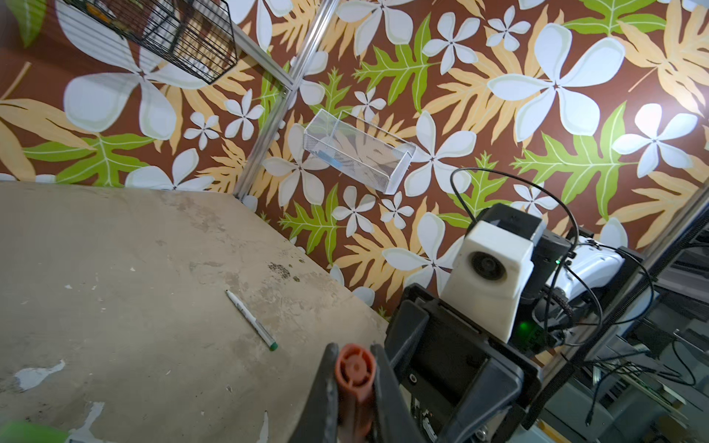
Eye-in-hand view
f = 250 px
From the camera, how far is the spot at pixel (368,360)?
7.6 centimeters
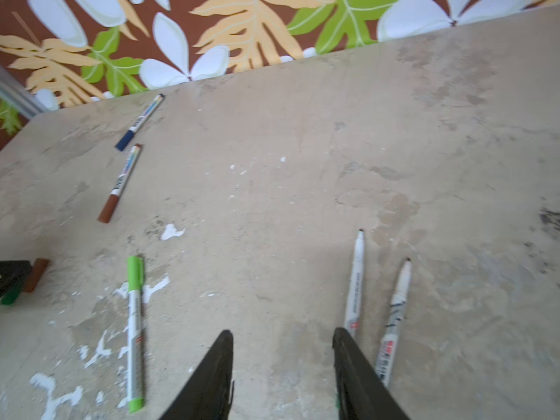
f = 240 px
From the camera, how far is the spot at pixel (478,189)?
22.1 centimeters
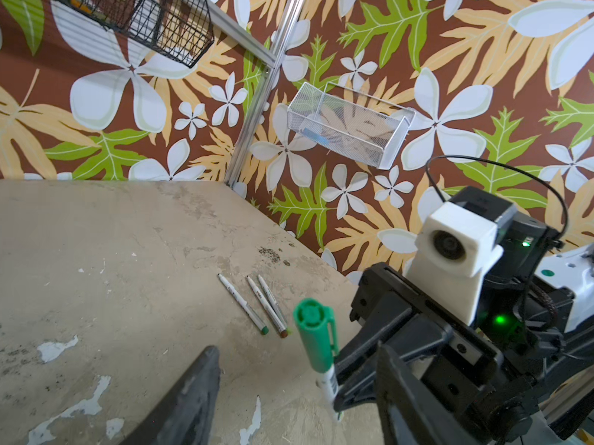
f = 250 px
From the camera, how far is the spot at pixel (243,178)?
89.4 centimeters
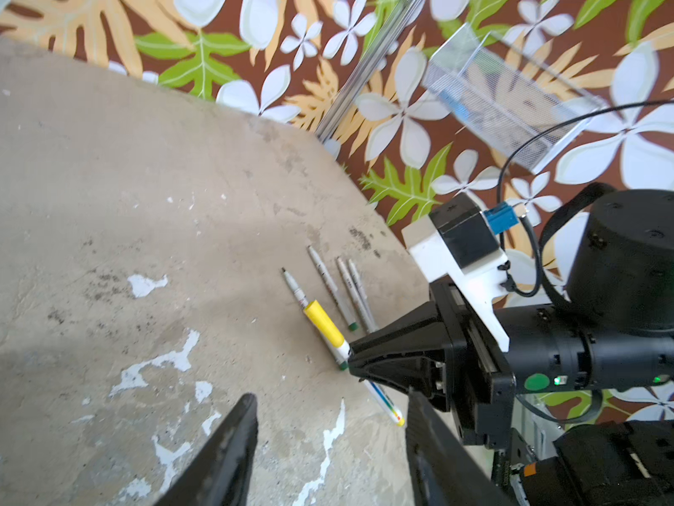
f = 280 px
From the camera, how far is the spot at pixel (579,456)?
33.0 centimeters
